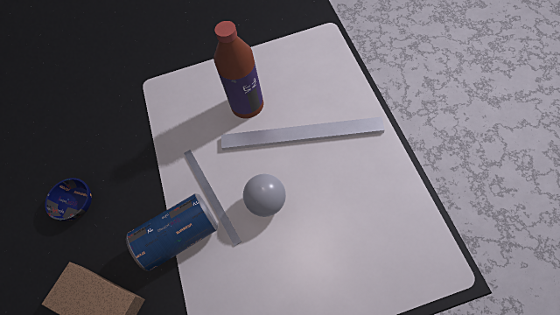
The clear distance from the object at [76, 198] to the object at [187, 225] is 106 mm.
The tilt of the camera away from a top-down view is 27°.
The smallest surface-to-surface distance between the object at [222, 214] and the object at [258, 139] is 48 mm.
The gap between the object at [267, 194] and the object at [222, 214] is 40 mm.
